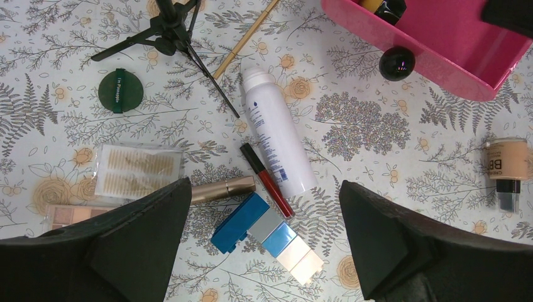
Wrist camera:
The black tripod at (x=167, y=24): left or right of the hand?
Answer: left
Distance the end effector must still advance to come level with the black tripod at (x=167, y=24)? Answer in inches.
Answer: approx. 7.4 inches
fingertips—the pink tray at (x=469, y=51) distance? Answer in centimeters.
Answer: approx. 25.3 centimeters
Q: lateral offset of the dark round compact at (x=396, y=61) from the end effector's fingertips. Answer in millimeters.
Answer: 117 millimeters right
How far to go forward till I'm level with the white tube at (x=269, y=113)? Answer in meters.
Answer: approx. 0.146 meters
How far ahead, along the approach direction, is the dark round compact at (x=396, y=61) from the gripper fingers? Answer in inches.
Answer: approx. 5.3 inches
